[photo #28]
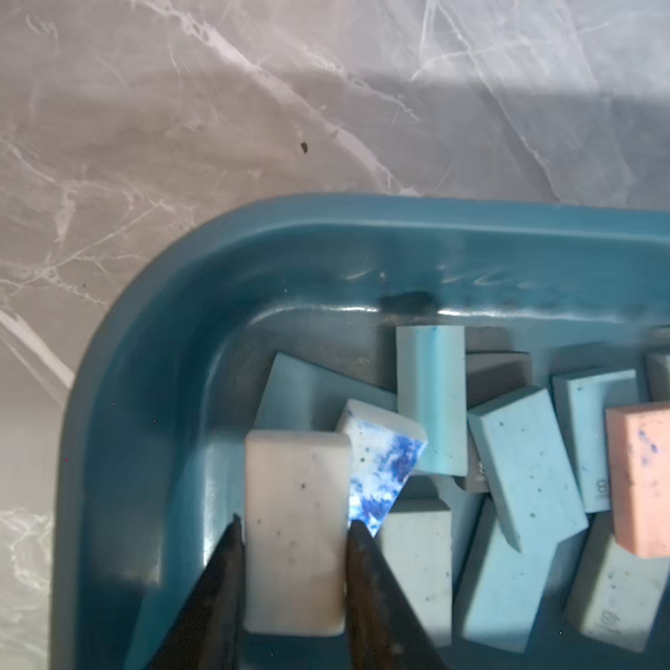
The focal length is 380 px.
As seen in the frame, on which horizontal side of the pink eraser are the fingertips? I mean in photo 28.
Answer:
left
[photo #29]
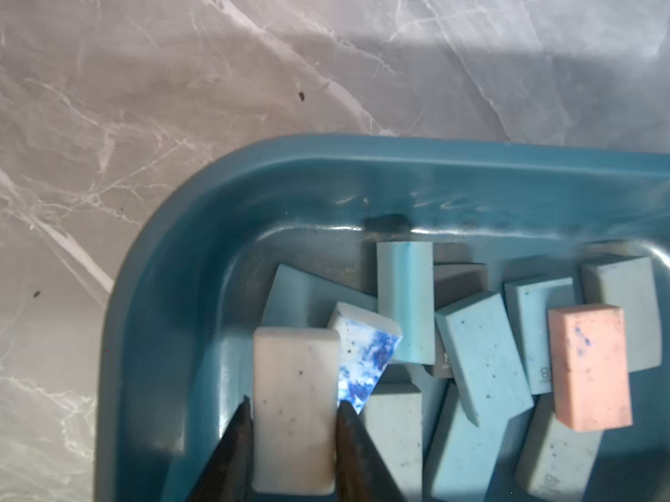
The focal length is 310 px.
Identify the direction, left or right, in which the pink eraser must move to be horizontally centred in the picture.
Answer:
left
